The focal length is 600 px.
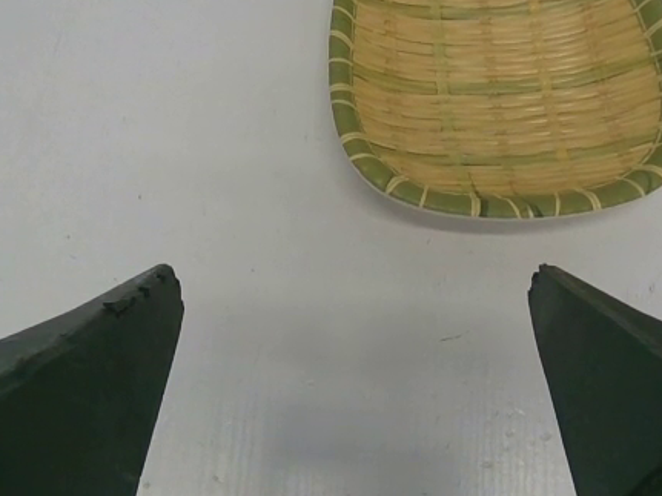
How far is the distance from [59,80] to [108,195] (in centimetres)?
7.7

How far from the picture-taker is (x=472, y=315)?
272mm

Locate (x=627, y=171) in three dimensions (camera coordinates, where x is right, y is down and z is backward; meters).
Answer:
(0.133, -0.034, -0.259)

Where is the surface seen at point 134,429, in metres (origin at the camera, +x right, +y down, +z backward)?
(-0.039, 0.036, -0.123)

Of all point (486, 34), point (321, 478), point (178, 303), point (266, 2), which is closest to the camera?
point (178, 303)

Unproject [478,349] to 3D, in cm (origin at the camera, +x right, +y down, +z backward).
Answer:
(6.6, 4.5, -26.7)

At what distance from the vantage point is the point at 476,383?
263 mm

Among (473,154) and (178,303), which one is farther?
(473,154)

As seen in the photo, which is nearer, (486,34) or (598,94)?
(598,94)

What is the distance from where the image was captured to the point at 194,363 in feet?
0.897

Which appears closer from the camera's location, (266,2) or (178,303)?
(178,303)

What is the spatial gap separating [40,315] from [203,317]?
0.250 ft

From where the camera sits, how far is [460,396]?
0.262 meters

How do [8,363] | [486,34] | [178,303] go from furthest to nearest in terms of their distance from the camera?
[486,34], [178,303], [8,363]

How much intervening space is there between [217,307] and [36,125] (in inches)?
5.59

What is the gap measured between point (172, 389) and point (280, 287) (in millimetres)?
64

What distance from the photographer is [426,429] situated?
25.9 cm

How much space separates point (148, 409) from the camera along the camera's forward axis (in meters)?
0.131

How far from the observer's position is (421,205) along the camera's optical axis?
0.826 feet

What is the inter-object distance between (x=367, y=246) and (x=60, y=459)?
202mm

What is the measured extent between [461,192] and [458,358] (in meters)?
0.074

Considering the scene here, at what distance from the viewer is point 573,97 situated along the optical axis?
290 mm

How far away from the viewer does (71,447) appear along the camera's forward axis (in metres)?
0.097
